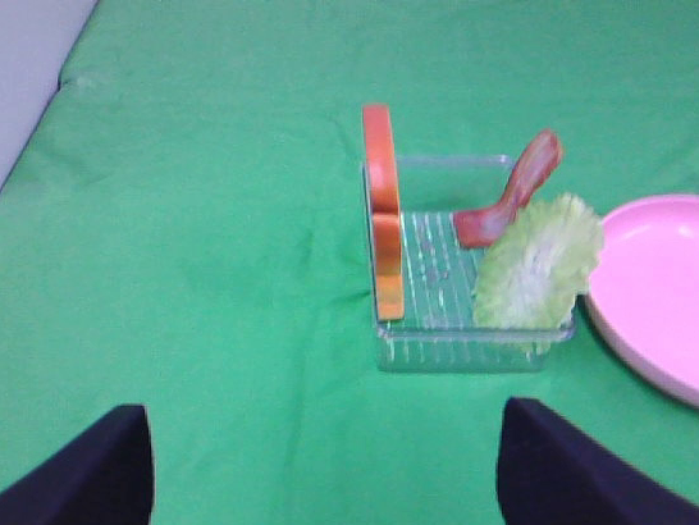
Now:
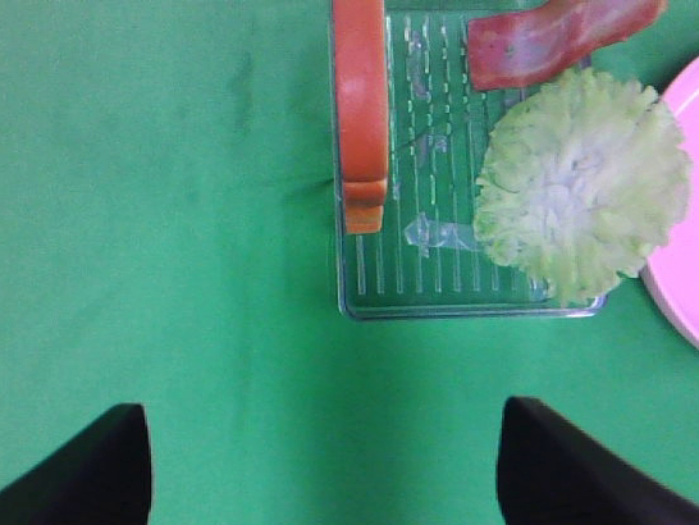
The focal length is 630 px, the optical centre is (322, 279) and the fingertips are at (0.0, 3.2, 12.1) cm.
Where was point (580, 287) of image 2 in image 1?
[555, 323]
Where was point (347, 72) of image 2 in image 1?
[371, 154]
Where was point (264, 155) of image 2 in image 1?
[318, 279]
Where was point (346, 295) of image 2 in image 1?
[379, 358]
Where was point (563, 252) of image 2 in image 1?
[540, 313]
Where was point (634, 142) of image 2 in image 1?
[566, 226]
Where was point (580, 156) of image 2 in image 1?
[536, 252]
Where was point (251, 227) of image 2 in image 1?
[308, 318]
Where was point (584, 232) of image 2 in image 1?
[549, 290]
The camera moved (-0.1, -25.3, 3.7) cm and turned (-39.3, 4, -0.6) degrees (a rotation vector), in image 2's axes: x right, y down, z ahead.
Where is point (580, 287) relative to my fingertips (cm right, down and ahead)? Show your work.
Match in image 1: (555, 323)
Lens distortion: small
Without the rotation = (555, 323) rotated by (39.3, -4, 0.6) degrees = (551, -159)
Shift in y = -159 - 287 = -446 px
Pixels from centre = -159 - 279 = -438 px
Depth = (focal length * move down - pixels from centre * move ahead) / shift = (630 * (-25.3) - (-438) * 3.7) / (-446) = (-15939 - (-1620.6)) / (-446) = -14318.4 / (-446) = 32.1 cm
Right of the camera = (x - centre x) * depth / focal length = (580 - 322) * 32.1 / 630 = 13.1 cm
Down from the camera = (y - centre y) * depth / focal length = (287 - 279) * 32.1 / 630 = 0.4 cm
From the fingertips = (right, down, depth) - fingertips = (13.1, 0.4, 32.1) - (0.0, 3.2, 12.1) = (13.1, -2.8, 20.0) cm
Between the fingers? no
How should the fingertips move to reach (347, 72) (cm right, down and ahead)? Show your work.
Match in image 1: (371, 154)
Lens distortion: small
Without the rotation = (371, 154) rotated by (39.3, -4, 0.6) degrees = (344, -483)
Shift in y = -483 - 72 = -555 px
Pixels from centre = -483 - 279 = -762 px
Depth = (focal length * move down - pixels from centre * move ahead) / shift = (630 * (-25.3) - (-762) * 3.7) / (-555) = (-15939 - (-2819.4)) / (-555) = -13119.6 / (-555) = 23.6 cm
Right of the camera = (x - centre x) * depth / focal length = (347 - 322) * 23.6 / 630 = 0.9 cm
Down from the camera = (y - centre y) * depth / focal length = (72 - 279) * 23.6 / 630 = -7.8 cm
From the fingertips = (right, down, depth) - fingertips = (0.9, -7.8, 23.6) - (0.0, 3.2, 12.1) = (0.9, -11.0, 11.5) cm
Between the fingers? no
